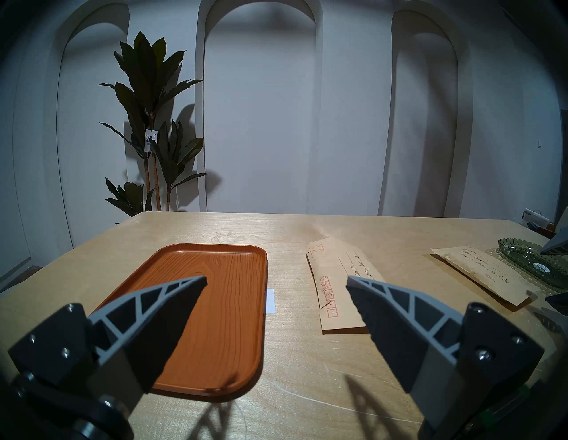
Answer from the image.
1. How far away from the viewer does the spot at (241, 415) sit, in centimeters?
Approximately 12 centimeters.
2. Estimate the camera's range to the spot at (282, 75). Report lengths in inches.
56 inches or so.
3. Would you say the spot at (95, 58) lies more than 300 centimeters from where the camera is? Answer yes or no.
No
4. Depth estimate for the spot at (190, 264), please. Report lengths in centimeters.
I'd say 30 centimeters.
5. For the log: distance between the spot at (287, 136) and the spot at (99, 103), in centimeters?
About 144 centimeters apart.
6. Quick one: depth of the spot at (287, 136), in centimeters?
About 153 centimeters.
